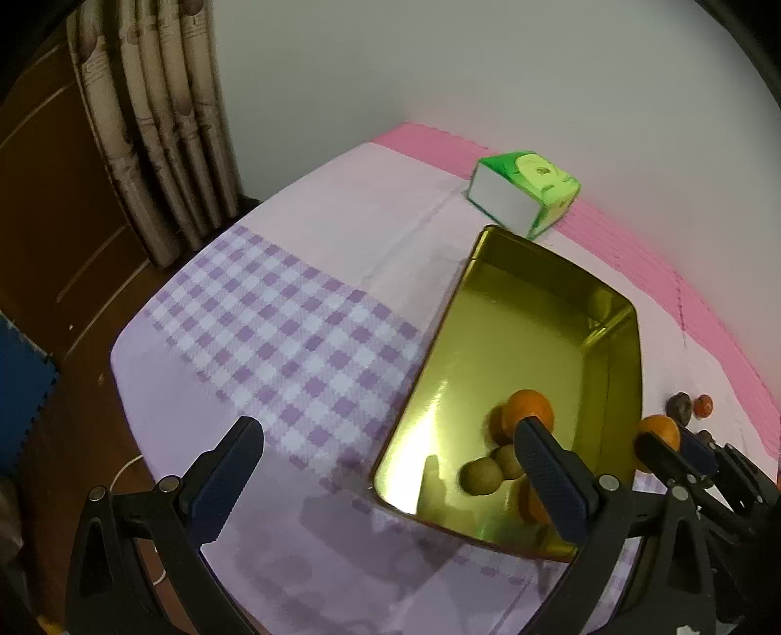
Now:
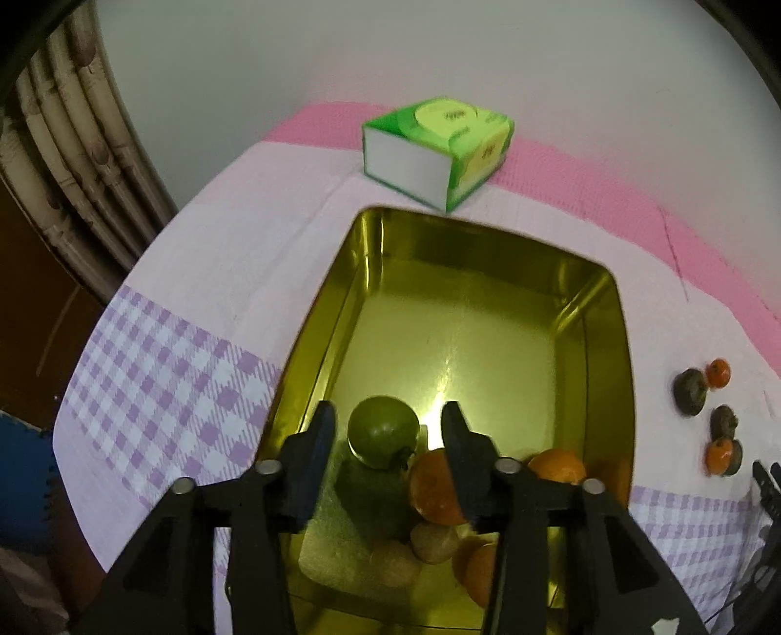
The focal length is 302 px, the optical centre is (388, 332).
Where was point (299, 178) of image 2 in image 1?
[413, 185]
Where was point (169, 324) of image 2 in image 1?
[296, 267]
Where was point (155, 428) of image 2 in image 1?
[272, 349]
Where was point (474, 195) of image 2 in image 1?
[543, 235]
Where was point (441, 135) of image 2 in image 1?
[535, 185]
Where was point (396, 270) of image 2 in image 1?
[492, 274]
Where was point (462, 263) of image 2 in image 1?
[538, 280]
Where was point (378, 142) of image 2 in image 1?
[486, 177]
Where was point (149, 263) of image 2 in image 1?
[268, 213]
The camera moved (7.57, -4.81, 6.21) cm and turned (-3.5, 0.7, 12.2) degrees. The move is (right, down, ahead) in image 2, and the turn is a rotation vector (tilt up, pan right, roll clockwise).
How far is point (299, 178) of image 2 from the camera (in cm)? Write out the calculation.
Same point in image 1: (413, 185)
Lens distortion: too large to triangulate
Depth ≈ 27.0 cm
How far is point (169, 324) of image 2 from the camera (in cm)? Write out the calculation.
Same point in image 1: (296, 267)
Lens distortion: too large to triangulate
Depth ≈ 19.1 cm
